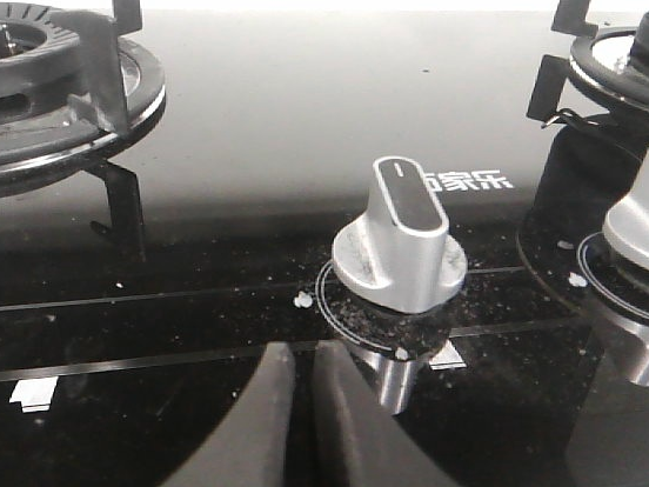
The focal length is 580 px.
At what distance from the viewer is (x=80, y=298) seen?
20.0 cm

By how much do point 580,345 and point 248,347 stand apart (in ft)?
0.35

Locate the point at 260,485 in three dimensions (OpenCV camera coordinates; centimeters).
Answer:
(-0.7, 2.8, 6.8)

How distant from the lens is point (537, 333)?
198 millimetres

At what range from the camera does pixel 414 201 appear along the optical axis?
176 mm

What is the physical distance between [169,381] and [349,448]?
0.11 meters

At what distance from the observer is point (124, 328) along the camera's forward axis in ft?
0.62

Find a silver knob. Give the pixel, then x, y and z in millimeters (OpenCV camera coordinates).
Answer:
(400, 249), at (22, 2, 169)

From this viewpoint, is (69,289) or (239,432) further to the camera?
(69,289)

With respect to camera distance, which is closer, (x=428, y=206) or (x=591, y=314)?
(x=428, y=206)

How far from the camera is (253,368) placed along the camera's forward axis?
0.577 ft

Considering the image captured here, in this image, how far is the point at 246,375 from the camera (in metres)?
0.17

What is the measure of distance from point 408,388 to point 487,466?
0.03 metres

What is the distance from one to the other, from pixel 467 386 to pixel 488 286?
0.05 meters

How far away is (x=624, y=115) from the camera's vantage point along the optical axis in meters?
0.34

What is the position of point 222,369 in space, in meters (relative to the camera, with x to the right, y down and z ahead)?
(-0.031, 0.038, 0.176)

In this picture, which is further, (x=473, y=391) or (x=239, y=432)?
(x=473, y=391)

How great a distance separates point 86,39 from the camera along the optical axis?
250 millimetres
